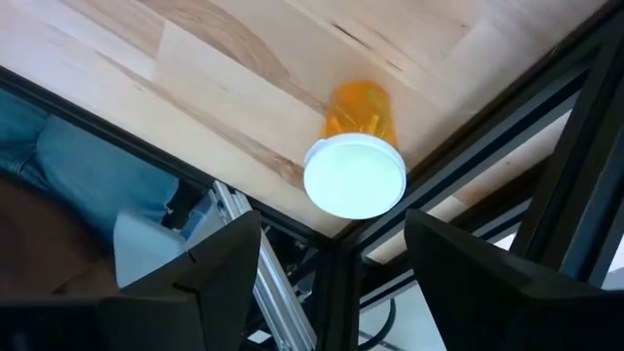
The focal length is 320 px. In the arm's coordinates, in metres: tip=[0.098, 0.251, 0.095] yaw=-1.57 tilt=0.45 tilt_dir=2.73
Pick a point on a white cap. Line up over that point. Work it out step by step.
White cap: pixel (356, 171)
Where the gripper would land: (350, 157)
Offset right in the image: about 0.003 m
Offset up in the image: about -0.007 m
Image right, in the arm's axes = (cos(yaw), sin(yaw)) = (cos(-1.57), sin(-1.57)) = (0.001, -1.000)
Image up, in the arm's axes = (-sin(yaw), cos(yaw)) = (1.000, 0.001)
Move = offset right * image right + offset up * image up = 0.003 * (0.001, -1.000) + (-0.007) * (1.000, 0.001) = (-0.007, -0.003) m
Goal = tip + move = (0.098, 0.251) + (-0.007, -0.003) = (0.091, 0.248) m
Length of the move = sqrt((-0.007)^2 + (-0.003)^2) = 0.008 m
Lined up before moving (within 0.02 m)? 0.008 < 0.02, so yes
